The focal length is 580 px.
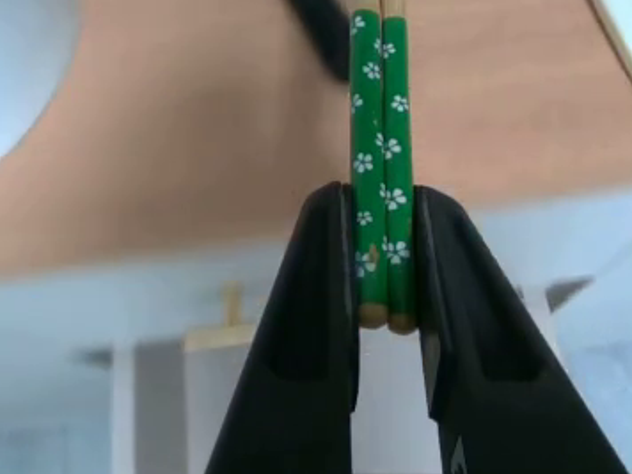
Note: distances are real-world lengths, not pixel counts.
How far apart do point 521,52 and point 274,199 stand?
111 mm

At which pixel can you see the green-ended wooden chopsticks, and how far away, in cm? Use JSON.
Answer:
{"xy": [377, 79], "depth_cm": 13.0}

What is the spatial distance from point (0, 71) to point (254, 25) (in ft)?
0.31

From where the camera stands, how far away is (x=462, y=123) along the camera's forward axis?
210mm

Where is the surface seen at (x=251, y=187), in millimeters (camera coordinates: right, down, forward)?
(-23, -18, 210)

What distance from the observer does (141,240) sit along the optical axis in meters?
0.21

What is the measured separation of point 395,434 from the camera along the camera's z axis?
56.5cm

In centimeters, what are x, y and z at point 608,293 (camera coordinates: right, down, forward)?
(24.7, 4.8, 48.0)

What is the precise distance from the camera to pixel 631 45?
0.684 feet

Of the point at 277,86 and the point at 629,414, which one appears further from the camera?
the point at 629,414

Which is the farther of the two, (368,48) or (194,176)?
(194,176)

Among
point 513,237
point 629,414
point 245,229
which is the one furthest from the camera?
point 629,414

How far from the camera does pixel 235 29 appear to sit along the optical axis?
0.23 metres

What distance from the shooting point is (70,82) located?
0.23 meters

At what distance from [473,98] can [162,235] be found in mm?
124

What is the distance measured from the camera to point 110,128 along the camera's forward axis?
222 millimetres

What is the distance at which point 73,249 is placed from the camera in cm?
20.7

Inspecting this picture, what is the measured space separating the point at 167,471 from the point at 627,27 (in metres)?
0.46
